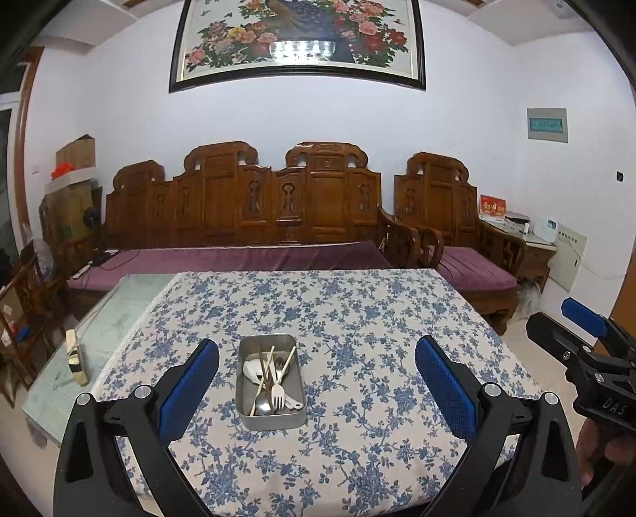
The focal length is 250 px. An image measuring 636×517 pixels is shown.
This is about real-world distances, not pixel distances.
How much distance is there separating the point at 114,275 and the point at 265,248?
96.6cm

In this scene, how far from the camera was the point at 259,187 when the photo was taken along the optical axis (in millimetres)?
1457

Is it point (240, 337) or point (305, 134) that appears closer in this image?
point (240, 337)

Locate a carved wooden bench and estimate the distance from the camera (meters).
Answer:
[247,203], 1.470 meters

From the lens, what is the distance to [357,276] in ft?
2.943

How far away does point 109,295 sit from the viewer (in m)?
0.698

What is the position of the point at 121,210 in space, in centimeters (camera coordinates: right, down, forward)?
(-151.3, -45.8, 138.8)

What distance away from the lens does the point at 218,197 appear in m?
1.449

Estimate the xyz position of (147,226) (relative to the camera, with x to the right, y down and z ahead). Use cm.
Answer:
(-123.5, -31.6, 143.9)

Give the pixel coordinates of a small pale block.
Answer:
[76, 360]

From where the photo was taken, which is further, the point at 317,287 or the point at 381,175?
the point at 381,175

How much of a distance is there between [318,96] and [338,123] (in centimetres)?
23.0

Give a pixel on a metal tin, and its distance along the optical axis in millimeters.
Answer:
(271, 418), 341 millimeters

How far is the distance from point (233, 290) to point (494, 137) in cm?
215.7

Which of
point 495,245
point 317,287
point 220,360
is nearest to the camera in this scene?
point 220,360

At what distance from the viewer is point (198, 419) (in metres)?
0.356

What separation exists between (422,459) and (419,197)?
5.147ft

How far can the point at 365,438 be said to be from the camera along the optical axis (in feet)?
1.139

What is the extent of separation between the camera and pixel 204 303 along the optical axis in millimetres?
710

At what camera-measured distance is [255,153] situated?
55.22 inches
